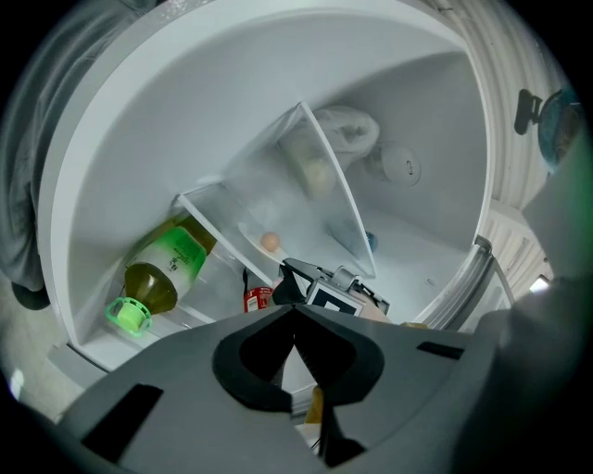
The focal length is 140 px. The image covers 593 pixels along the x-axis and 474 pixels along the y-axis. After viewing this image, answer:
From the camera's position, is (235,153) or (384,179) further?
(384,179)

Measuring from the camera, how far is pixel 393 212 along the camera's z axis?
16.74 inches

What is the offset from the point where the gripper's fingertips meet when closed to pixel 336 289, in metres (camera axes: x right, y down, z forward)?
(0.032, -0.002, 0.018)

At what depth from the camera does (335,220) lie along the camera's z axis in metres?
0.487

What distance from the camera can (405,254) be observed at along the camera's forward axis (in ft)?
1.083

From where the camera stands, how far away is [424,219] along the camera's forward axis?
31.1 cm

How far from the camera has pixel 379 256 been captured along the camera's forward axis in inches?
14.70

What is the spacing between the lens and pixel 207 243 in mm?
259

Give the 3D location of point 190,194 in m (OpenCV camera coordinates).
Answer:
(-0.164, -0.066, 0.184)

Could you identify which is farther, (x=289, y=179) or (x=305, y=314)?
(x=289, y=179)

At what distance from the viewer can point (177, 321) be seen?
0.726 ft

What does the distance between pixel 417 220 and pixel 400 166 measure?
0.585ft

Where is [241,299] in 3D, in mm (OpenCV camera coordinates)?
(-193, 226, 460)

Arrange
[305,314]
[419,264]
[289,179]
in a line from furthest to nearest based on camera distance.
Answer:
[289,179] > [419,264] > [305,314]

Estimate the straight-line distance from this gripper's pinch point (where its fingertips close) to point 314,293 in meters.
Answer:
0.029

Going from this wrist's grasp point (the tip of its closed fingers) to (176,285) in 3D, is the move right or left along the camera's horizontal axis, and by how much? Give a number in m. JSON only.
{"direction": "left", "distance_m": 0.165}

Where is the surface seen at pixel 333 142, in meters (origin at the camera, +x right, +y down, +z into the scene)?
(0.088, -0.221, 0.283)

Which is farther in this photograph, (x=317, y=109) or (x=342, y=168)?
(x=342, y=168)

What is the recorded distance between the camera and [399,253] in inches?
13.47

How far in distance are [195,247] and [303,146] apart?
32.8 centimetres

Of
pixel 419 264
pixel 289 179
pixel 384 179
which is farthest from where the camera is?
pixel 289 179

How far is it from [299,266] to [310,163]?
264mm

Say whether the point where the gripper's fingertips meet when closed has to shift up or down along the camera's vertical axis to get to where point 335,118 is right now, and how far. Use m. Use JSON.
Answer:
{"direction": "up", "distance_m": 0.297}

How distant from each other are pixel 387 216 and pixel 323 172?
29.1 centimetres

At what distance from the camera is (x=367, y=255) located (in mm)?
295

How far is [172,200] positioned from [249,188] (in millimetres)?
284

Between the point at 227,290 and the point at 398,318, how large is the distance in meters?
0.539
